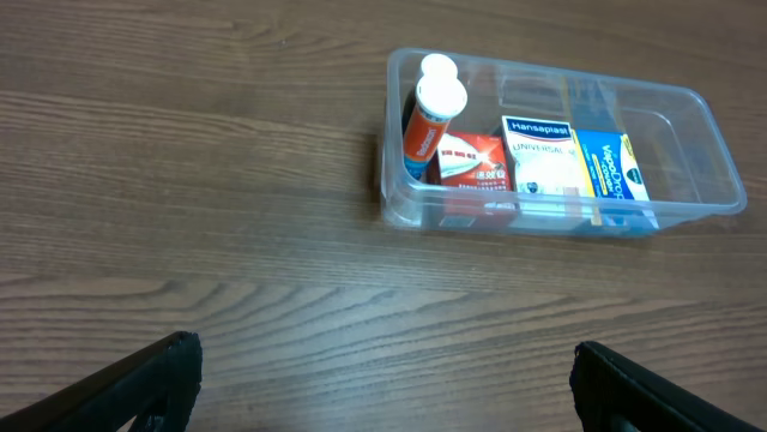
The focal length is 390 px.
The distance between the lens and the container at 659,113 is 0.395 m.
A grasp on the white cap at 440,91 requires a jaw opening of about 0.033 m.
